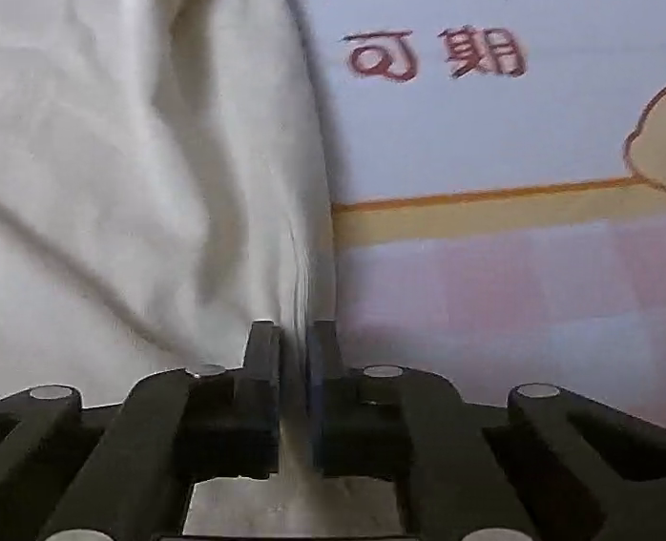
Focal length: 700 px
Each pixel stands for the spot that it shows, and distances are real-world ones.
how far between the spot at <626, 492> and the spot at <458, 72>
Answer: Looks like 185 millimeters.
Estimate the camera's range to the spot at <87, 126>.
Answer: About 213 millimeters from the camera.
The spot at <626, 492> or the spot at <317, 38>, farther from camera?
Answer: The spot at <317, 38> is deeper.
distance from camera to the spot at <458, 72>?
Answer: I'd say 228 millimeters.
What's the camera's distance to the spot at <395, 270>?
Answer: Somewhere near 187 millimeters.
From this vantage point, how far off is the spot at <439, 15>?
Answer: Somewhere near 244 millimeters.
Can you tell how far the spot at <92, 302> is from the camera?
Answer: 177 millimeters or so.
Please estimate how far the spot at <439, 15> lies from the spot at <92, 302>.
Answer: Around 157 millimeters, point to point.
